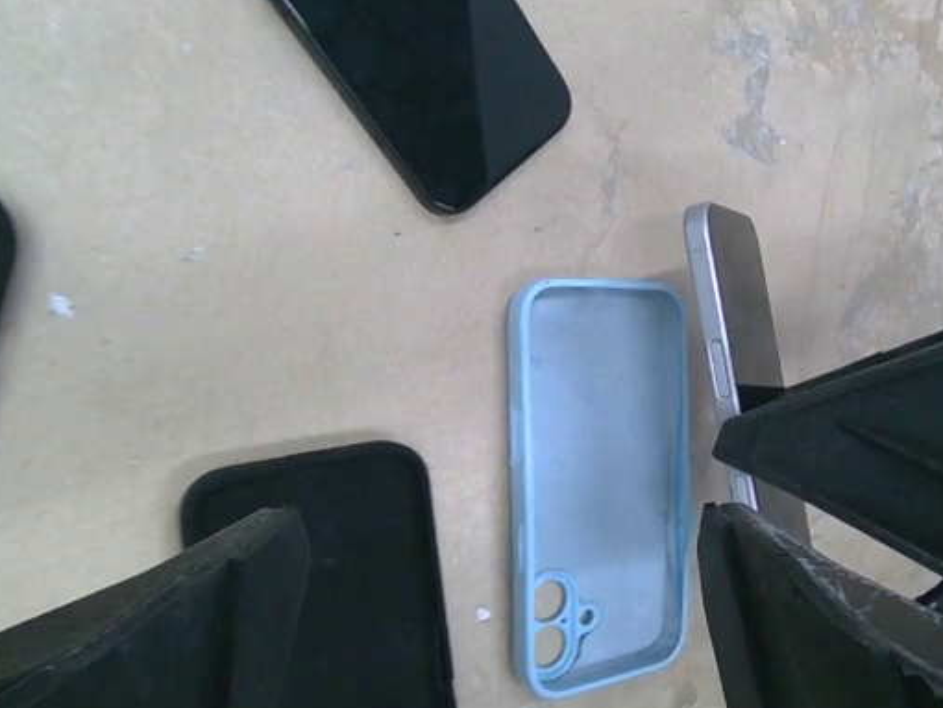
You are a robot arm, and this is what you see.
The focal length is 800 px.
Compared with the jaws, the light blue phone case near <598, 474> is off to the right.
The forward distance from the fingertips along the tool axis to the light blue phone case near <598, 474> is 0.100 metres.
Distance from the claw tips to the black case near <379, 640> is estimated at 0.132 metres.
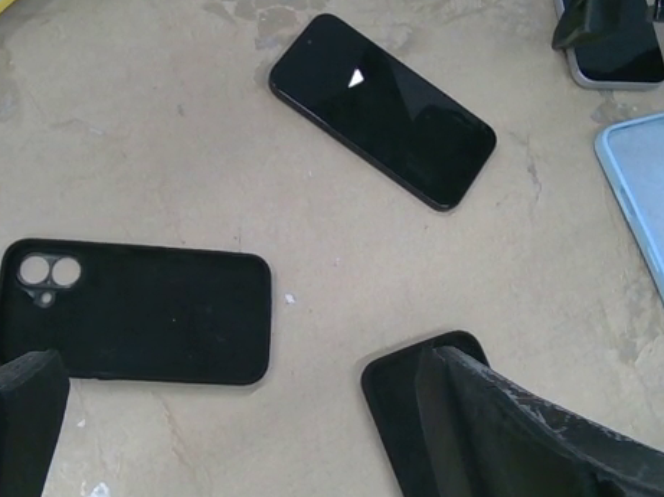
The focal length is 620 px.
Compared with the jaws, the black case near <133, 317> is off to the left.
The forward distance from the fingertips along the tool axis to the black case near <133, 317> is 0.128 metres.
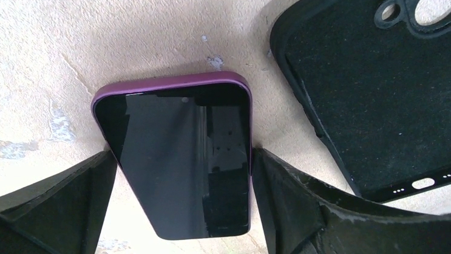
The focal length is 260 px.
Compared with the jaws, the empty black phone case near <361, 84> is off to the right.
